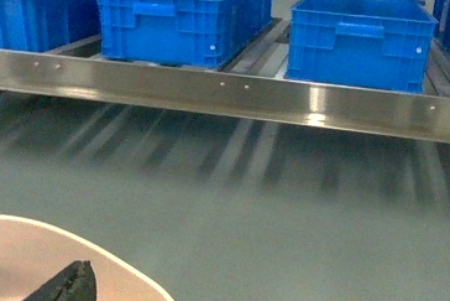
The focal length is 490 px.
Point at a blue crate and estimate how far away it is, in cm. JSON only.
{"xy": [350, 39], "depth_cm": 111.8}
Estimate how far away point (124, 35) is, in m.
1.262
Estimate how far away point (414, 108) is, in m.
1.102
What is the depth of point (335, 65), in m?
1.154
